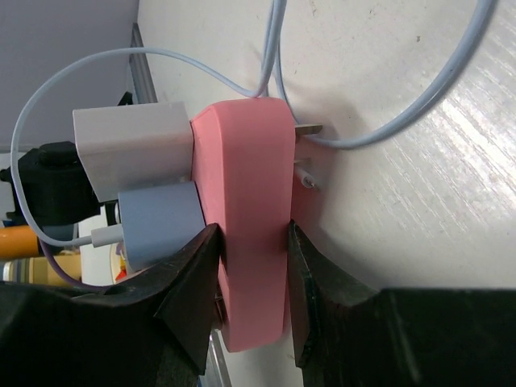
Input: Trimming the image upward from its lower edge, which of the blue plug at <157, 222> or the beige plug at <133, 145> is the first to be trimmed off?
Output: The blue plug
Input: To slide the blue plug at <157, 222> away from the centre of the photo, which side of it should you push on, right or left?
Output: Right
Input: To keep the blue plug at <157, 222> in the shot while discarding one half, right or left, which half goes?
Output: Right
